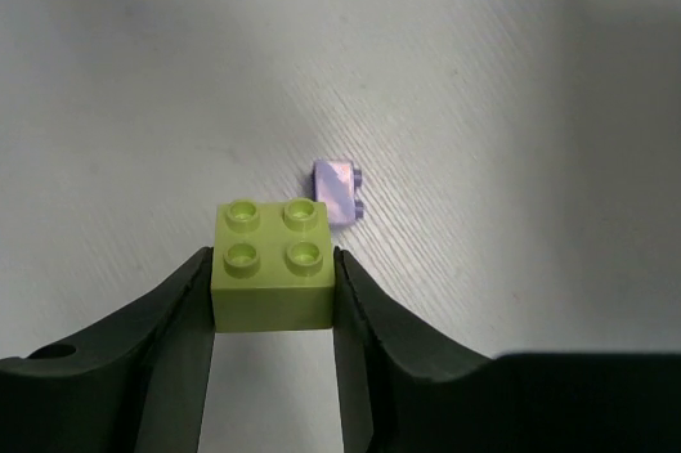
grip width for the green brick ... 0.032 m.
the green brick camera distance ... 0.132 m.
